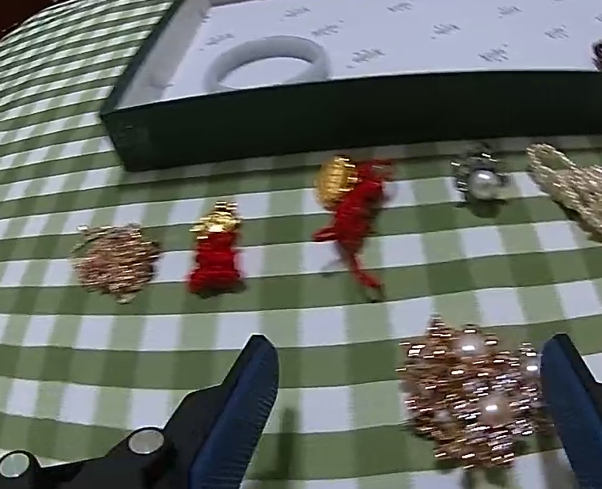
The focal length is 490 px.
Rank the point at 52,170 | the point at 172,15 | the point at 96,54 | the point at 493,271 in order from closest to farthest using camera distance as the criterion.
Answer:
the point at 493,271 < the point at 52,170 < the point at 172,15 < the point at 96,54

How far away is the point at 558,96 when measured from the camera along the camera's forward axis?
0.178 m

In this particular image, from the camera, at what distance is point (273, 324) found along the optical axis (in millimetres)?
159

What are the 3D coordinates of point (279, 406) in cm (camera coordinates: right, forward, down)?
(-0.8, 14.0, 4.8)

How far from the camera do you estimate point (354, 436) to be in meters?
0.129

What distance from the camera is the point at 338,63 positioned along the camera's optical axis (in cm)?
26.0

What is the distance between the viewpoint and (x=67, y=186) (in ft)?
0.757

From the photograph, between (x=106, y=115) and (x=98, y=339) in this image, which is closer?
(x=98, y=339)

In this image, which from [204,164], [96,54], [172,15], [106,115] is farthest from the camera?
[96,54]

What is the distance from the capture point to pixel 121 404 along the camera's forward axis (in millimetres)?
148

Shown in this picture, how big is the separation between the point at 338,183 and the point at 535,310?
8.7 centimetres

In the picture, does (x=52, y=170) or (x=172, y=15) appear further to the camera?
(x=172, y=15)

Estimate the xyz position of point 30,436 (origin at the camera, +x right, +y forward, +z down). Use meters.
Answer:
(-0.099, 0.144, 0.066)

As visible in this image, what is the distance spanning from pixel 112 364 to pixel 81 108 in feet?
0.625

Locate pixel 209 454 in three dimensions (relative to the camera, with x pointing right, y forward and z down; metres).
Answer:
(-0.018, 0.079, 0.036)

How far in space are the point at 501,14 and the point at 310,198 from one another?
0.206m

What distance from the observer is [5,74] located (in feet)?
1.203

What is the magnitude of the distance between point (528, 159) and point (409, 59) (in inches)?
3.97

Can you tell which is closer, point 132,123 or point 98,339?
point 98,339

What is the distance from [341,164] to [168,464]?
0.137 metres

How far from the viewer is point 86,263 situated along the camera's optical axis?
187 millimetres

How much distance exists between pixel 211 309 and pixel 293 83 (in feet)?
0.298

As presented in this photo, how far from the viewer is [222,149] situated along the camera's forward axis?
0.699 ft
